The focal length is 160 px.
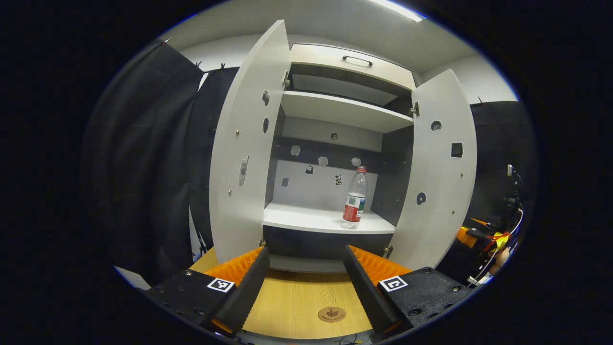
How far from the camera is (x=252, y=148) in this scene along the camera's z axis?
267 millimetres

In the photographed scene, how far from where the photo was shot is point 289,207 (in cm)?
61.4

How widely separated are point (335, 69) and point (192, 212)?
1.216 meters

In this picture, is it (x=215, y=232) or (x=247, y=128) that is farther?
(x=247, y=128)

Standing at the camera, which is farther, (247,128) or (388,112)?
(388,112)

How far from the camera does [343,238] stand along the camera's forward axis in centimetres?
66.6

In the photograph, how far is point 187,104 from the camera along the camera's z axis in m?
0.698

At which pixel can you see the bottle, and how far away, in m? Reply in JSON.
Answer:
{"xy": [355, 197], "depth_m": 0.437}

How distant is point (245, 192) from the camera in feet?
0.876

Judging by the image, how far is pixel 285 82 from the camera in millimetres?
394

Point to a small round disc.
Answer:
(332, 315)

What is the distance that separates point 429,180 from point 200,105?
132.7cm

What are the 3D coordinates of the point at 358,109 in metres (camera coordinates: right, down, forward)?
(0.188, -0.266, 0.484)

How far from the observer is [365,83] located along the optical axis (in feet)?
1.527

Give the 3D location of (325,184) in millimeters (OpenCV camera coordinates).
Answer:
(90, 52, 717)

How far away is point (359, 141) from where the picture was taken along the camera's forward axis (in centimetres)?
71.0

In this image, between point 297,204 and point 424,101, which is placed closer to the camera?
point 424,101

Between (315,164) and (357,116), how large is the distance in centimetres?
30.8

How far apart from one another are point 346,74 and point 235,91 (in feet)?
1.526
